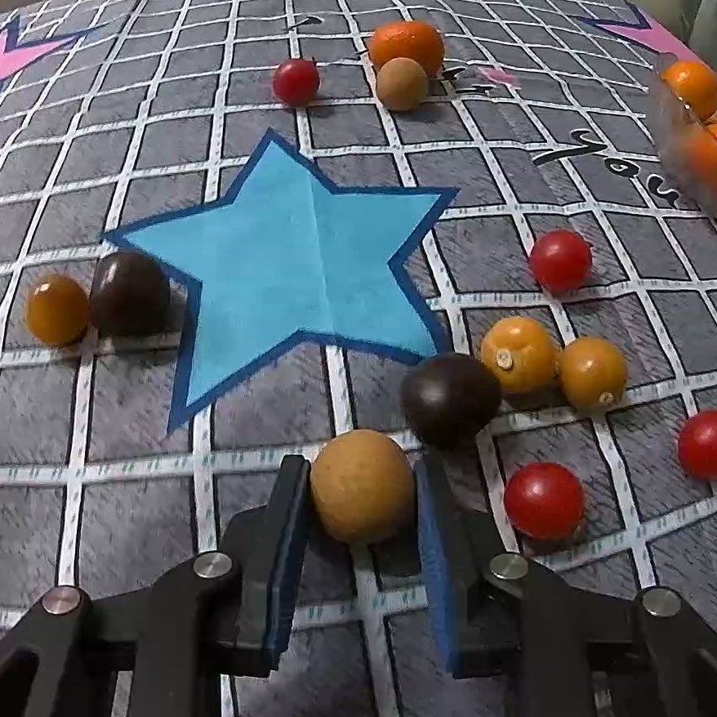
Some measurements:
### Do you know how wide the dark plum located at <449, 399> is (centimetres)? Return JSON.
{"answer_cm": 2.5}

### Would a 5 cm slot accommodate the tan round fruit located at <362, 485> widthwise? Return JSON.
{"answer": true}

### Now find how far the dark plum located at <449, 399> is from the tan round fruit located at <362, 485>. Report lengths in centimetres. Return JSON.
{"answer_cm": 3.3}

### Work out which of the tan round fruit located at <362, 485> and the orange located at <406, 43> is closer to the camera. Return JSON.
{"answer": "tan round fruit"}

